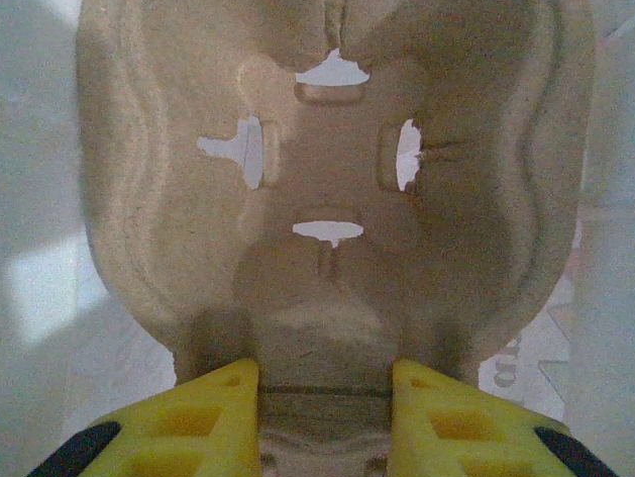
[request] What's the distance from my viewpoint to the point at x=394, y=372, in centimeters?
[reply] Maybe 8.3 cm.
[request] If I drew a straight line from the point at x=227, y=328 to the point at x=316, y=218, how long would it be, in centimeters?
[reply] approx 4.3 cm
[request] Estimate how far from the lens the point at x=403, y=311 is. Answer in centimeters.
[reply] That's 9.2 cm.
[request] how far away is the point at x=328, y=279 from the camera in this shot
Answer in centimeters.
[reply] I'd say 9.5 cm.
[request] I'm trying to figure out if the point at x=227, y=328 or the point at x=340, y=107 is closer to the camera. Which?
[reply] That would be the point at x=227, y=328.
